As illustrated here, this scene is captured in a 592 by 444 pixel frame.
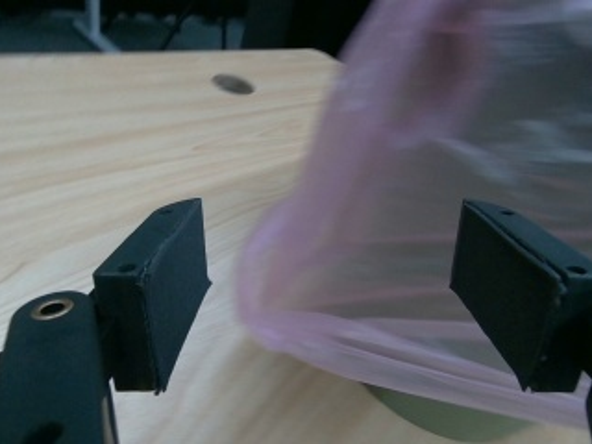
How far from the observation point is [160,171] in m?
0.309

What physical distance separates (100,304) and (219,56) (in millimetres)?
509

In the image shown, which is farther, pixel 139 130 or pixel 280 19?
pixel 280 19

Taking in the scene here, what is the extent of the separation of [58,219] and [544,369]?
0.258 metres

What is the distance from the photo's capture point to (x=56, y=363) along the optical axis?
0.183 ft

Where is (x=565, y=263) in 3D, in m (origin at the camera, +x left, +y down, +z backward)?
(-0.049, 0.008, -0.072)

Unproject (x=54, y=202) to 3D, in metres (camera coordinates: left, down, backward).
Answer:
(0.153, -0.012, -0.253)

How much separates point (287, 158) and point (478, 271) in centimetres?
30.0

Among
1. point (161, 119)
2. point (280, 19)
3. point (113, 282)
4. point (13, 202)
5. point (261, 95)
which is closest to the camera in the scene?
point (113, 282)

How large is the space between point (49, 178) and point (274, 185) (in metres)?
0.165

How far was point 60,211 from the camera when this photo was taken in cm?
24.9

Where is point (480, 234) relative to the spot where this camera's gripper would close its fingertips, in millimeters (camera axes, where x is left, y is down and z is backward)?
(-32, -4, 20)

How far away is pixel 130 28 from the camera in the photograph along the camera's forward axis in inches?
81.51

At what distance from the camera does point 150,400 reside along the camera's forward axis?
0.184 m

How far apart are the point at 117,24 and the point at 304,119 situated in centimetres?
206.7

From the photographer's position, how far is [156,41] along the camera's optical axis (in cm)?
203.5

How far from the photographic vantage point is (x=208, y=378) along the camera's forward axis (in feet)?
0.659

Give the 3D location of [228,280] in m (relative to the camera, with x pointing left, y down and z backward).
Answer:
(0.042, 0.037, -0.252)

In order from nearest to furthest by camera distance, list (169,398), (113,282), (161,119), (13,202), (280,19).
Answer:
(113,282) < (169,398) < (13,202) < (161,119) < (280,19)

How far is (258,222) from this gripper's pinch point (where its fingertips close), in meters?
0.190

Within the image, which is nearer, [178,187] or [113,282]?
[113,282]

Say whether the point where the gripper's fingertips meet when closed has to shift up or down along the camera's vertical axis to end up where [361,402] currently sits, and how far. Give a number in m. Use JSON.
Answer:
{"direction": "down", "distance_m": 0.092}

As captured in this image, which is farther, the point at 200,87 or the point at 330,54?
the point at 330,54

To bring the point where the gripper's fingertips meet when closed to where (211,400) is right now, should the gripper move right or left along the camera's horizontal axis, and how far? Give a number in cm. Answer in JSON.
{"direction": "left", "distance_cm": 5.2}

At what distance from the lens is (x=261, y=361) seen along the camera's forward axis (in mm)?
217

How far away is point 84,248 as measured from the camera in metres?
0.235

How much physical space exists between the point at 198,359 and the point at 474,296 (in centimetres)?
15.4
